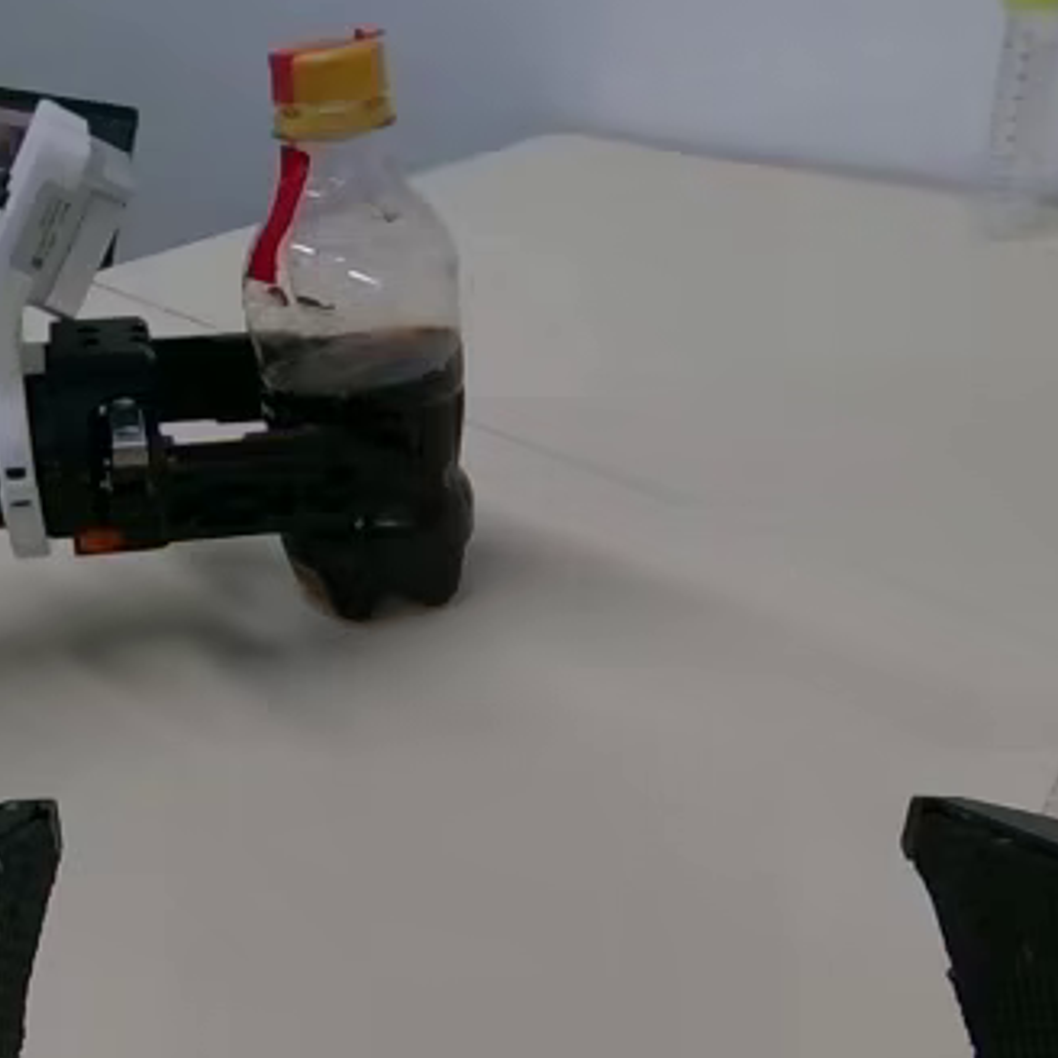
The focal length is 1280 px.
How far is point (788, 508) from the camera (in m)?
0.42
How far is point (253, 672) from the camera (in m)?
0.38
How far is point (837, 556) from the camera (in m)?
0.39
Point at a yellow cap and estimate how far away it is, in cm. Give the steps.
Pixel: (330, 91)
Endpoints: (277, 94), (385, 79)
Apparent size = √((385 - 277)² + (94 - 79)²) = 109 px
True size ≈ 2.8 cm
Distance from the camera = focal length · true size / apparent size = 1280 · 2.8 / 109 = 32.9 cm
